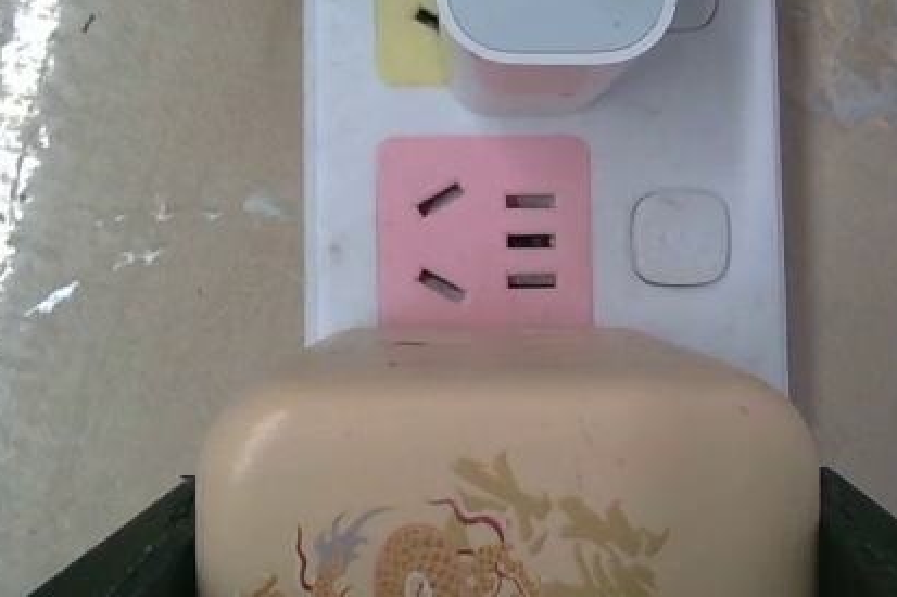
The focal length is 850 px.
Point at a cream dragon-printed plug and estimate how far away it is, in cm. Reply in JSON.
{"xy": [478, 541], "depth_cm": 7.3}
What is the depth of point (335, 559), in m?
0.072
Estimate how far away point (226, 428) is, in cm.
7.4
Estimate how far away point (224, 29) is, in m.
0.177
